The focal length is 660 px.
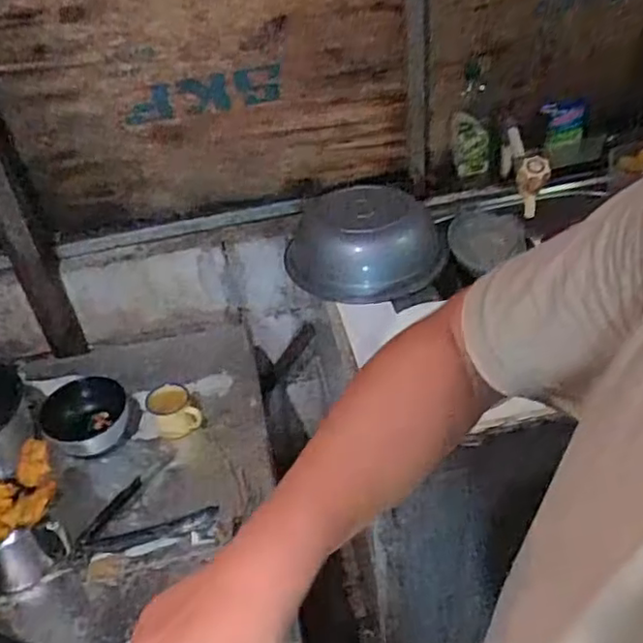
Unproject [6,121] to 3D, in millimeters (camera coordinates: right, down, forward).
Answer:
(-579, -367, 1206)

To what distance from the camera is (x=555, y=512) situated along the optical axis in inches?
14.22

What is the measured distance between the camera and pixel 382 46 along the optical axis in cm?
127.9

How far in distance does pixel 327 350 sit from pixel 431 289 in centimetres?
50.8

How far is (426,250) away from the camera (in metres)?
1.212

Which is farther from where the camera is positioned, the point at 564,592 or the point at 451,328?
the point at 451,328

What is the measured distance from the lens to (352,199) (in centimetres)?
128.0

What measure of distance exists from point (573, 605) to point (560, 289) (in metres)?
0.166

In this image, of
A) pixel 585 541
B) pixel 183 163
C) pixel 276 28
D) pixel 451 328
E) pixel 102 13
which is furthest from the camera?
pixel 183 163

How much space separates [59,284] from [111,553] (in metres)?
0.658

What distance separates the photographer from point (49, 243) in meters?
1.377

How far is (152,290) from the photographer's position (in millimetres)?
1465

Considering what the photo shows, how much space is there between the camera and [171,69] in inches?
47.76

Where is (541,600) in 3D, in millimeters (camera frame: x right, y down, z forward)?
(114, 144, 339)

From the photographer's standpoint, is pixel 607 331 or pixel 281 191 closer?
pixel 607 331

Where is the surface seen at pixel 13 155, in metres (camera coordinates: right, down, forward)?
(-0.588, -0.316, 1.250)

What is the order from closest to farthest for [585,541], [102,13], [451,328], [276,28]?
[585,541] < [451,328] < [102,13] < [276,28]

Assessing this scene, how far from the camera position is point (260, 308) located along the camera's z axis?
4.973 feet

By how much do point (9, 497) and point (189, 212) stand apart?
698mm

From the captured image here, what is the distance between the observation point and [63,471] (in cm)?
111.0

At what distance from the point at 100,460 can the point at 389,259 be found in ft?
2.028

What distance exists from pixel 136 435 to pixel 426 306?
22.50 inches

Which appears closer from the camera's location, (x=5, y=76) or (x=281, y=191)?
(x=5, y=76)
